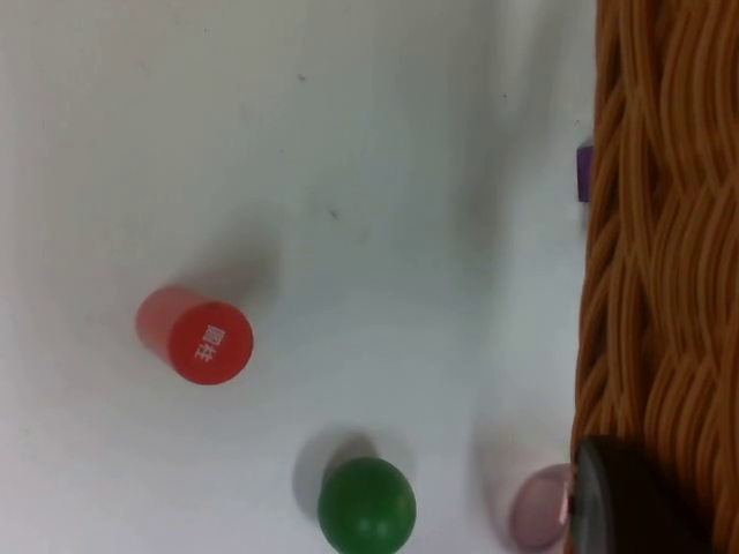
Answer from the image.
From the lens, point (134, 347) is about 28.5 centimeters away.
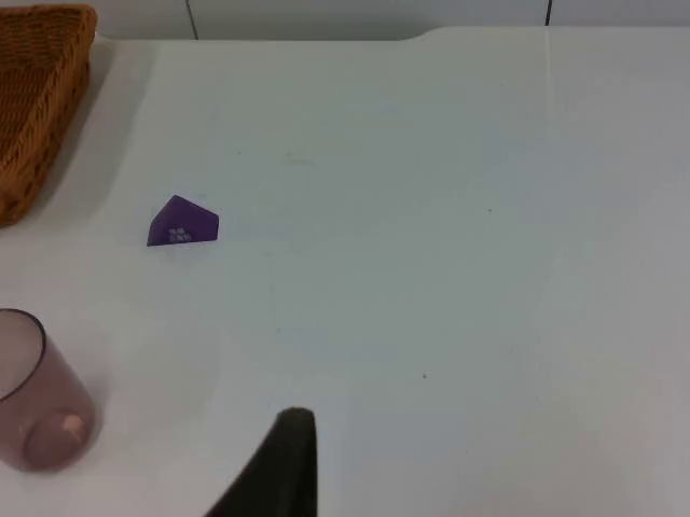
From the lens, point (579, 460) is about 39.5 centimeters away.
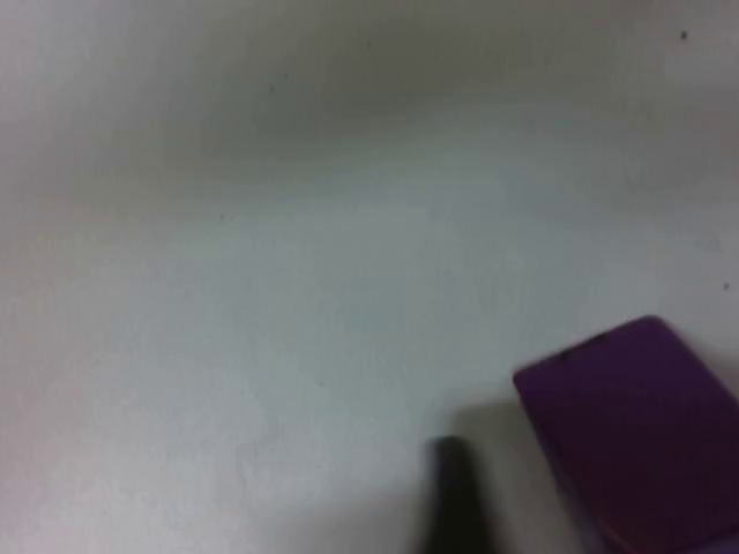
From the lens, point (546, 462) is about 12.9 centimeters away.
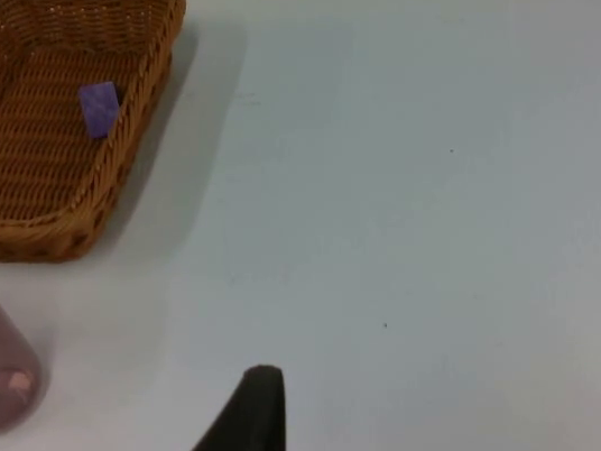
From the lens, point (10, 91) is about 62.4 centimeters away.
